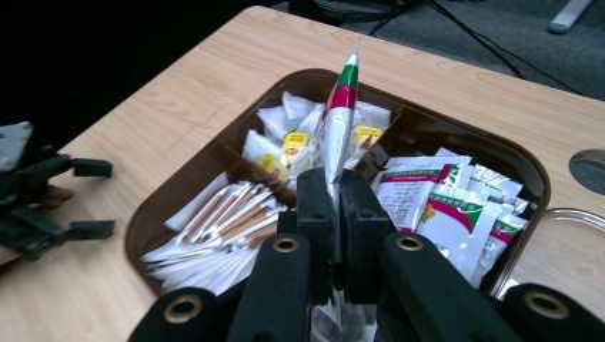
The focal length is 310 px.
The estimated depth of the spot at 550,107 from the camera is 31.6 cm.
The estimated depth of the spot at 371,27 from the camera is 159.6 cm.
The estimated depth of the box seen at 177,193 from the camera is 28.3 cm.
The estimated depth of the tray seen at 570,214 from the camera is 24.8 cm.
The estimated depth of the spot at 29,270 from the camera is 33.3 cm.
